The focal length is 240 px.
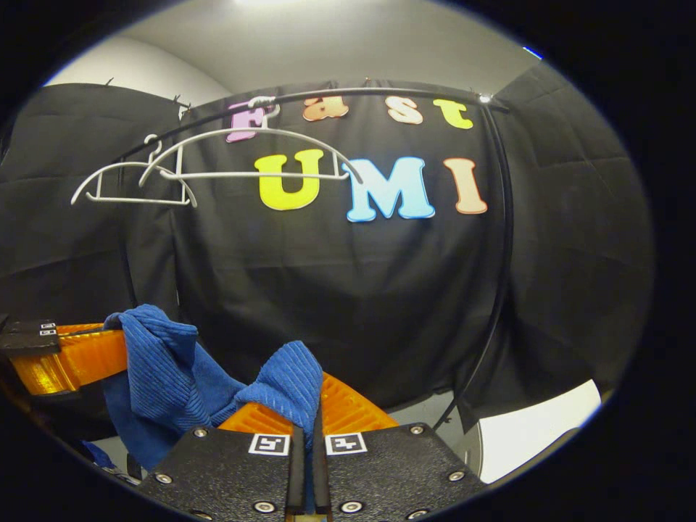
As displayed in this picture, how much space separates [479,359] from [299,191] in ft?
2.920

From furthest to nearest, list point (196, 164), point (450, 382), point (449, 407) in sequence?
point (450, 382) → point (196, 164) → point (449, 407)

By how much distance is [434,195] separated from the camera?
887mm

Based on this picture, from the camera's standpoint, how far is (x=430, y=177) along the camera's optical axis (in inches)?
34.92

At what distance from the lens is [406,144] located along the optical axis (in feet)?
2.919

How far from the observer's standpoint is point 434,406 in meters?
1.030

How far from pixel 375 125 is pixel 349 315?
95.5 centimetres

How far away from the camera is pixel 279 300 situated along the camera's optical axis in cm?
90.9

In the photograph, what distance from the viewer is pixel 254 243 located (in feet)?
2.972

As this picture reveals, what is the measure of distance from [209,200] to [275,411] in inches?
42.30

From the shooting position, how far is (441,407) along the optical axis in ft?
3.315

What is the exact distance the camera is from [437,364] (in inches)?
41.41

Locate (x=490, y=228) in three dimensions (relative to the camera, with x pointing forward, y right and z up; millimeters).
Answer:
(916, 665, 168)

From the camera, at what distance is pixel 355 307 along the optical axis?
90.7 centimetres

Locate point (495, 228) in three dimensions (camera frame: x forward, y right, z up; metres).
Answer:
(0.910, 0.693, 0.173)

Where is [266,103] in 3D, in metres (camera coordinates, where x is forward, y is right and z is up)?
(0.298, -0.125, 0.317)

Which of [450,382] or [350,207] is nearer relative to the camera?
[350,207]

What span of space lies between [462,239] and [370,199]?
1.422ft

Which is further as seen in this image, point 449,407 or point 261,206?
point 261,206

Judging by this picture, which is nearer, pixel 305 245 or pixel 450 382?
pixel 305 245

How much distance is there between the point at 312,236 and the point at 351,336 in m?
0.487

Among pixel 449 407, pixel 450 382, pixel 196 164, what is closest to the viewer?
pixel 449 407

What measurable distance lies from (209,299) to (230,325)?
0.549 feet
